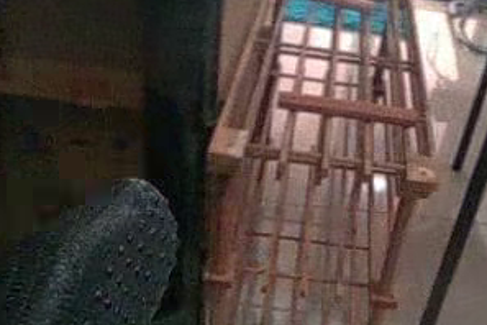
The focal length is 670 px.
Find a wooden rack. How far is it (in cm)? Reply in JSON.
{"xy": [318, 153], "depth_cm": 71.9}
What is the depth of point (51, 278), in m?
0.071
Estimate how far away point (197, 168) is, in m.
0.723
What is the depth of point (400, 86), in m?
0.880
